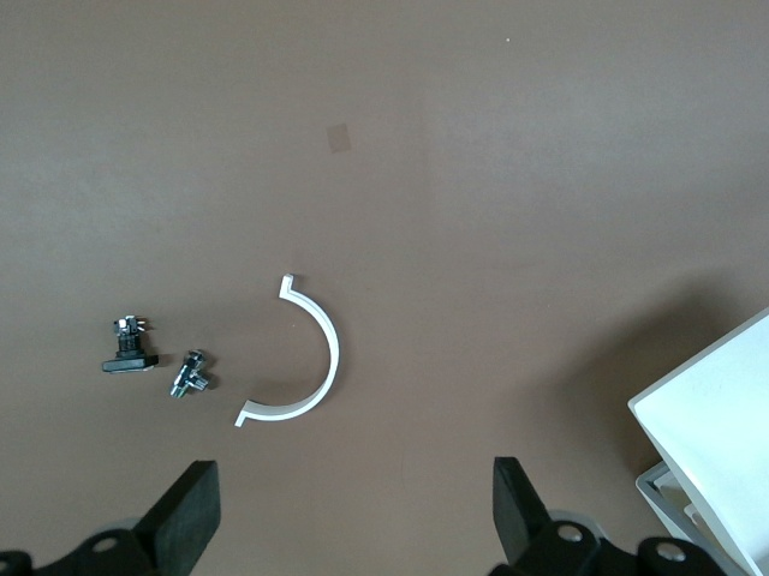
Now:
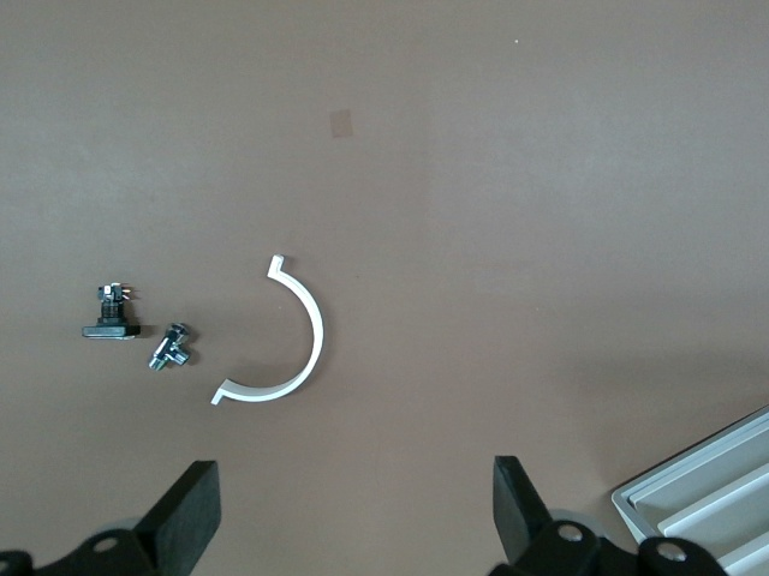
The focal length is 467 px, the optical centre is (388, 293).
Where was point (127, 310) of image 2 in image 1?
[144, 341]
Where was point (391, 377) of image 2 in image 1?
[409, 384]
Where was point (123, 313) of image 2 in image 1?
[140, 345]
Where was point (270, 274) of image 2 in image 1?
[282, 294]
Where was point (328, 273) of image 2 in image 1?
[338, 287]
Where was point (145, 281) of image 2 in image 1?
[159, 311]
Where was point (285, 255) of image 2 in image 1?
[294, 273]
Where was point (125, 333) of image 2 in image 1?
[144, 364]
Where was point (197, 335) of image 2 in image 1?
[215, 360]
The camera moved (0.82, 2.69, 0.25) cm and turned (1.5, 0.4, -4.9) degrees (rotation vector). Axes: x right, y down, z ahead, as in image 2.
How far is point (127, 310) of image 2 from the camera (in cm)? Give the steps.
In image 1: (144, 341)
Lens distortion: small
Corrected for the turn = (144, 341) rotated by (-1.5, -0.4, 4.9) degrees = (135, 332)
Shift in y = 332 - 310 = 22 px
Pixels from centre = 332 - 293 = 39 px
Depth = (focal length * move down - pixels from centre * move ahead) / shift = (467 * 2.69 - 39 * 0.25) / 22 = (1256.23 - 9.75) / 22 = 1246.48 / 22 = 56.7 cm
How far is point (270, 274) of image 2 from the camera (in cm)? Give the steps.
In image 1: (282, 294)
Lens distortion: small
Corrected for the turn = (282, 294) rotated by (-1.5, -0.4, 4.9) degrees = (278, 297)
Shift in y = 297 - 274 = 23 px
Pixels from centre = 297 - 293 = 4 px
Depth = (focal length * move down - pixels from centre * move ahead) / shift = (467 * 2.69 - 4 * 0.25) / 23 = (1256.23 - 1) / 23 = 1255.23 / 23 = 54.6 cm
